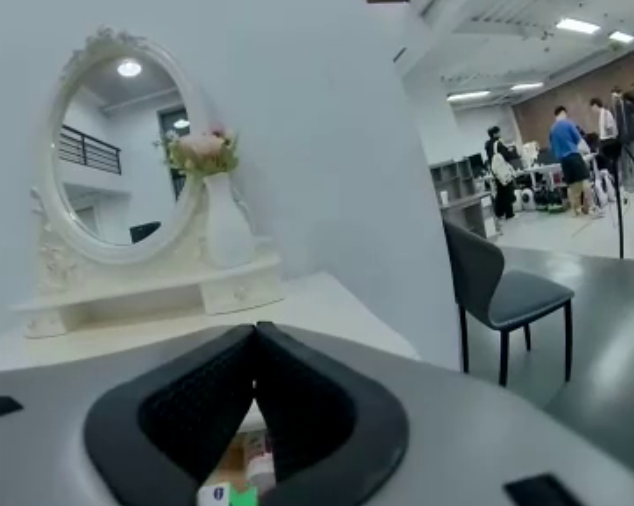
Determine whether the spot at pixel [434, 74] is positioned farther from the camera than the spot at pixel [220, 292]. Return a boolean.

true

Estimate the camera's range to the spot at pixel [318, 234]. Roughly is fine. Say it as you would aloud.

seventy-one centimetres

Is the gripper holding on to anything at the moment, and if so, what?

The gripper doesn't seem to be holding anything, though some small items can be seen beyond its black fingers.

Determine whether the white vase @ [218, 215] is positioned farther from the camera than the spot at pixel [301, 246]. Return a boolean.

false

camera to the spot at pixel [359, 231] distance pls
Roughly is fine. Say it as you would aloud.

seventy-four centimetres

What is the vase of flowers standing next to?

The vase of flowers is next to an oval mirror with an ornate white frame.

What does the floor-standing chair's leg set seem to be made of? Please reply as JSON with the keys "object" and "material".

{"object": "chair legs", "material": "metal"}

